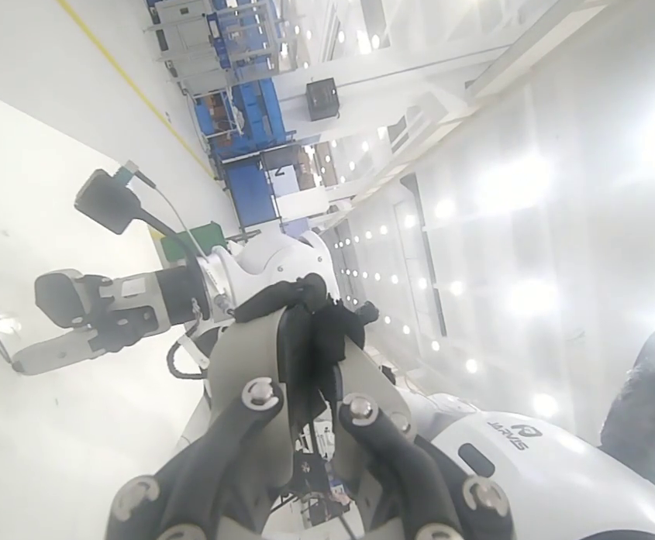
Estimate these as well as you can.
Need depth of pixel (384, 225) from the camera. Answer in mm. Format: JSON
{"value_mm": 6693}
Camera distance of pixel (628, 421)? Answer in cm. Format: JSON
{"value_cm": 46.2}
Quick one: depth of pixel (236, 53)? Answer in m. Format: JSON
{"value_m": 4.780}
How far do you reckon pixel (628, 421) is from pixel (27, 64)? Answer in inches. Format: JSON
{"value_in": 100.5}
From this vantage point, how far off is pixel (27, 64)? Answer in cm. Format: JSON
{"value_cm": 178.4}
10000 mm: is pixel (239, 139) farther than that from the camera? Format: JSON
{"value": false}
